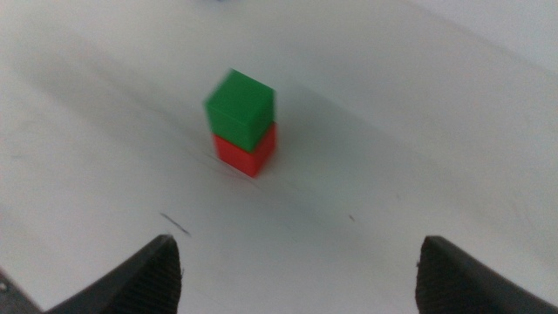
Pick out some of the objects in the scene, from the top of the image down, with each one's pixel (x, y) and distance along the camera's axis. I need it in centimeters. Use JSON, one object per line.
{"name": "green cube", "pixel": [240, 111], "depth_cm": 37.5}
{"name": "red cube", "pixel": [250, 163], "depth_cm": 42.9}

